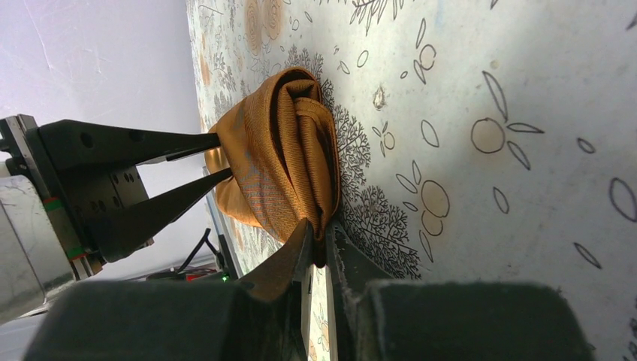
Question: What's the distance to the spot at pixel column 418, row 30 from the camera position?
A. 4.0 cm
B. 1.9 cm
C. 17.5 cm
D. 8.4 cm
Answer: D

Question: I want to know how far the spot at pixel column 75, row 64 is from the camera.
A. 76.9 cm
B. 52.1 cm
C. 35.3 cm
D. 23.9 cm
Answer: B

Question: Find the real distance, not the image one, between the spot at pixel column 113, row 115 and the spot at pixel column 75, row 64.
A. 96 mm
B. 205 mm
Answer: A

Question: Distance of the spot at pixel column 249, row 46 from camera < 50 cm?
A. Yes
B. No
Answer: A

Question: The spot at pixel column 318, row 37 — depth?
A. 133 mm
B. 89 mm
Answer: A

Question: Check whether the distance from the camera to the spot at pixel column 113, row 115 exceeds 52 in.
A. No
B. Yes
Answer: A

